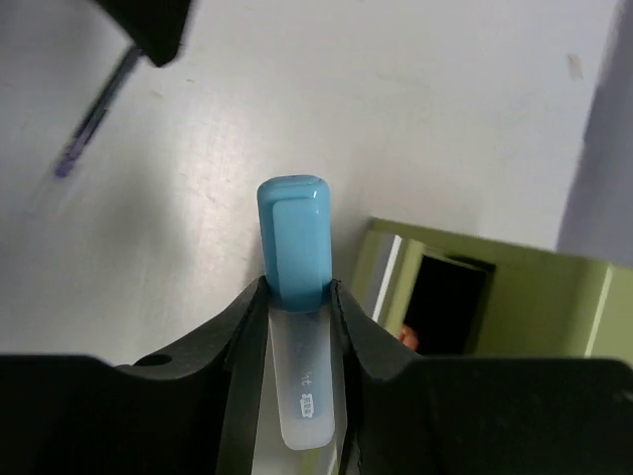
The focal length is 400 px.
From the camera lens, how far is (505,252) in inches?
9.61

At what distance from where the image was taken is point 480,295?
0.27 m

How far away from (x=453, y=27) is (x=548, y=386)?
0.43m

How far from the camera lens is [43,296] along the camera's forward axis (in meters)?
0.27

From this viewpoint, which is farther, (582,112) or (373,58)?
(582,112)

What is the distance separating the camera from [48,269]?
26.4 cm

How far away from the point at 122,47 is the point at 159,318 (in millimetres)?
194

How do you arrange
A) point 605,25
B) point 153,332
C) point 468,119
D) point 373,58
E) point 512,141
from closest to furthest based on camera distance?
point 153,332, point 373,58, point 468,119, point 512,141, point 605,25

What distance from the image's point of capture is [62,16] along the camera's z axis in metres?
0.25

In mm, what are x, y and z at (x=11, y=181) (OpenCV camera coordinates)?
(-194, -35, 249)

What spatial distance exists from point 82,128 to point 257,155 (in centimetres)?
12.2

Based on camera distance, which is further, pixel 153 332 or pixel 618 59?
pixel 618 59

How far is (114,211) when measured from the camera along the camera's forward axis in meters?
0.28

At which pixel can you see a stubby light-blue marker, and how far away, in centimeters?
(294, 233), 13.1 centimeters

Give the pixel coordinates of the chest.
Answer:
[538, 304]

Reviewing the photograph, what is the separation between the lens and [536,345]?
21.6 cm

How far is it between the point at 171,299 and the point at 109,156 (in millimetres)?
113

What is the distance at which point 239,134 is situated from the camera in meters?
0.31

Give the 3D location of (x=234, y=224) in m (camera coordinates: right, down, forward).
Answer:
(-0.065, -0.010, 0.317)
